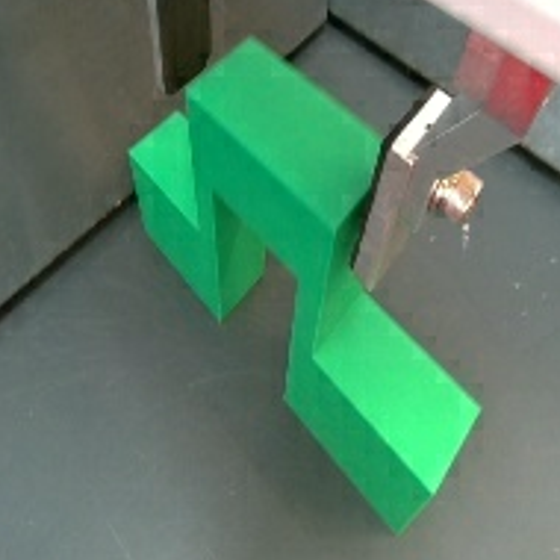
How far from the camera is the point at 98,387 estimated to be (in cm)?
20.4

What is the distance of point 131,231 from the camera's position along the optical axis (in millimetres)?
242

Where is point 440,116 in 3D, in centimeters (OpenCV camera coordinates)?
(3.6, -2.8, 10.7)

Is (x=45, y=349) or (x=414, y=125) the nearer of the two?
(x=414, y=125)

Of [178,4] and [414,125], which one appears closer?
[414,125]

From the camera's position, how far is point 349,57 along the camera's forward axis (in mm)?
314

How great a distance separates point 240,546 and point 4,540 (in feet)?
0.303

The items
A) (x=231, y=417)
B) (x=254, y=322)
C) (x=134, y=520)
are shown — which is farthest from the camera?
(x=254, y=322)

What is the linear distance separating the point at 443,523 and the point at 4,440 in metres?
0.184

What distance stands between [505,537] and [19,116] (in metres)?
0.250

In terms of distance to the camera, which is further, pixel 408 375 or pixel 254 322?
pixel 254 322

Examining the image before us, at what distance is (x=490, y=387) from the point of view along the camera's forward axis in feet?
0.716

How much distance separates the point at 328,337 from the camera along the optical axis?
0.172m

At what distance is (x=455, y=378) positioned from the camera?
219mm

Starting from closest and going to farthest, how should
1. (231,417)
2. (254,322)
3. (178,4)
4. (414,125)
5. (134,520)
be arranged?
(414,125) → (178,4) → (134,520) → (231,417) → (254,322)

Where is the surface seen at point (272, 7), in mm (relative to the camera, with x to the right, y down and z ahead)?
(-5, -130, 287)

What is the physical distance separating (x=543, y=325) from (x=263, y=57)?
0.561ft

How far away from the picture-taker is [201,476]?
0.629 ft

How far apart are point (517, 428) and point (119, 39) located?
0.773ft

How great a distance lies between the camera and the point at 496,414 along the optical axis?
0.213 meters

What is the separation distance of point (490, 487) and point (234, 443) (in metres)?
0.106

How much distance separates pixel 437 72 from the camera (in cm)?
29.5

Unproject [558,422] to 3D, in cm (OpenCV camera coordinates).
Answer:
(12.0, 4.6, 21.3)
